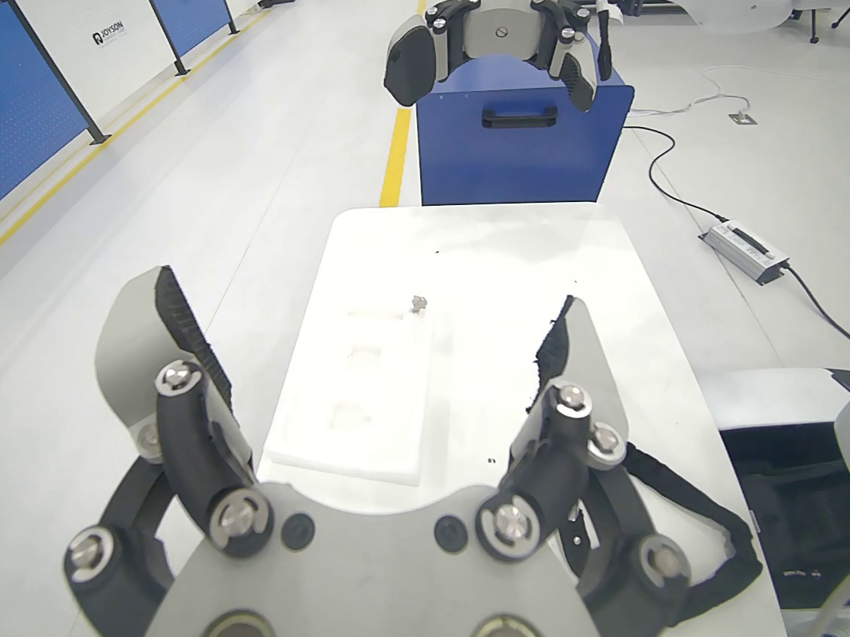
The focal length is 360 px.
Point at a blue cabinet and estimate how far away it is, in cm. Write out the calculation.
Position in the image: (518, 141)
Edges: (417, 131), (622, 126)
Apparent size = sqrt((622 - 417)^2 + (131 - 126)^2) = 205 px
Real size: about 40.4 cm
Distance from the camera = focal length * real size / apparent size = 360 * 40.4 / 205 = 70.9 cm
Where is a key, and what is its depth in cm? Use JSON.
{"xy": [418, 304], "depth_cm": 59.0}
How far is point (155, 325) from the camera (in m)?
0.087
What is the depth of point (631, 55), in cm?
270.7
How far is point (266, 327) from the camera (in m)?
1.397
